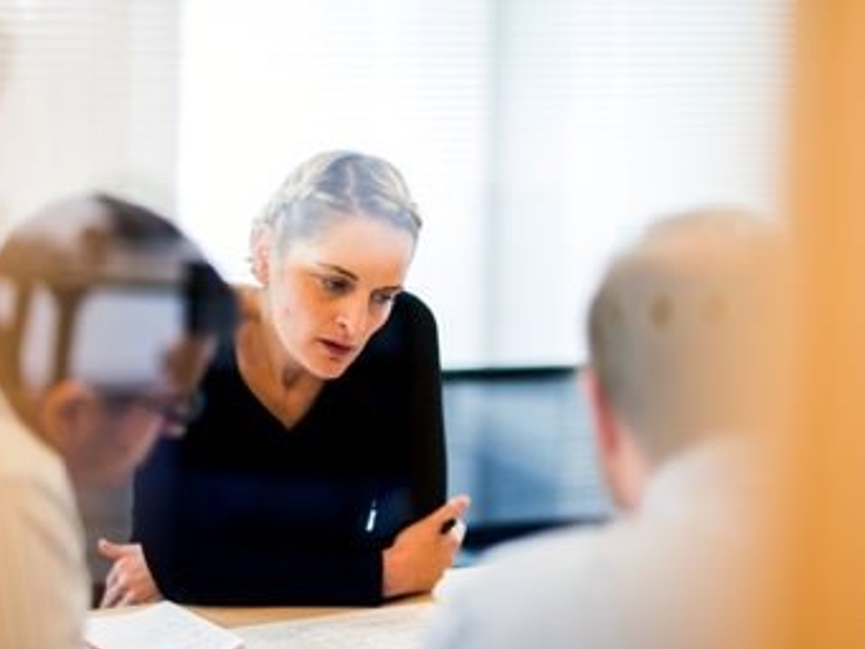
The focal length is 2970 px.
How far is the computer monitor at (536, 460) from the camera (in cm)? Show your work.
Edges: (498, 368), (537, 532)
Physical span ≈ 15.4 cm
Apparent span = √((537 - 498)² + (532 - 368)²) = 169 px
Distance = focal length · physical span / apparent span = 2970 · 15.4 / 169 = 270.6 cm
